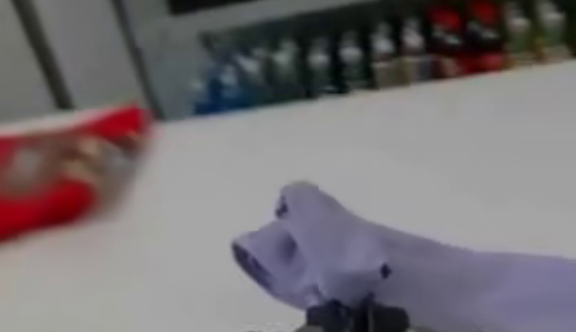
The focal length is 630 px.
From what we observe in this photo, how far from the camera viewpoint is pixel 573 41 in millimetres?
1307

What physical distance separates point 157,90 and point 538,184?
3.655ft

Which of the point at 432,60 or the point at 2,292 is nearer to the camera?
the point at 2,292

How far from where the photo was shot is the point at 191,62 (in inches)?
60.55

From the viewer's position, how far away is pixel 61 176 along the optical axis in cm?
52.2

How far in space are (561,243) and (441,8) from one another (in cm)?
114.5

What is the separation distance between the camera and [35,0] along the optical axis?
6.932ft

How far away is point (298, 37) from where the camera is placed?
157.3cm

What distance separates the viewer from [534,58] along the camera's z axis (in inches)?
52.35

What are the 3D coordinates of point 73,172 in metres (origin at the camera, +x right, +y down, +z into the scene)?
(-0.175, 0.005, 0.525)

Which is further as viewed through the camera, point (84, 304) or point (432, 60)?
point (432, 60)

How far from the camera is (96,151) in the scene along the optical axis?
0.552 m

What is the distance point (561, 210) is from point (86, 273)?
316mm

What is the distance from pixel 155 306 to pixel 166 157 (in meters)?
0.207

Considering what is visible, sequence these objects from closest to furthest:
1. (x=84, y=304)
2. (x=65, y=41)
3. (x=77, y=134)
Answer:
(x=84, y=304) < (x=77, y=134) < (x=65, y=41)

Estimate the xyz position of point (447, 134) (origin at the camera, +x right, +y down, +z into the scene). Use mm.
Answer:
(124, -24, 484)

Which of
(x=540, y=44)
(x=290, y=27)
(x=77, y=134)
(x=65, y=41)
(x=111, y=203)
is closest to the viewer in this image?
(x=111, y=203)

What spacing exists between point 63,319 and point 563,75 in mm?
428

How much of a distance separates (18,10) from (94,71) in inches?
11.96

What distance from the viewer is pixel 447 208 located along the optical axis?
40.2cm

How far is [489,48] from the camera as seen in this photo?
133.4 centimetres

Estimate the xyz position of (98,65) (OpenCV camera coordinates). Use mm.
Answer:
(-652, -345, 2204)

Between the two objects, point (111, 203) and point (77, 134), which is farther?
point (77, 134)
